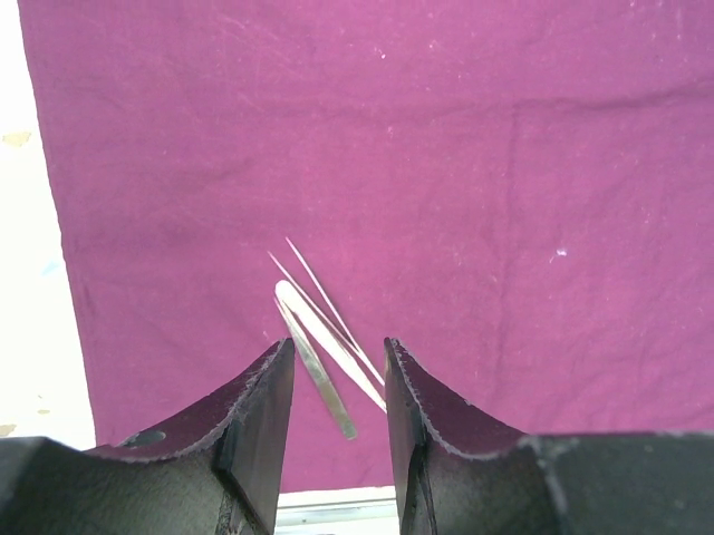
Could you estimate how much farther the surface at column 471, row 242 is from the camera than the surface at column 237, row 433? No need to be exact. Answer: 237 millimeters
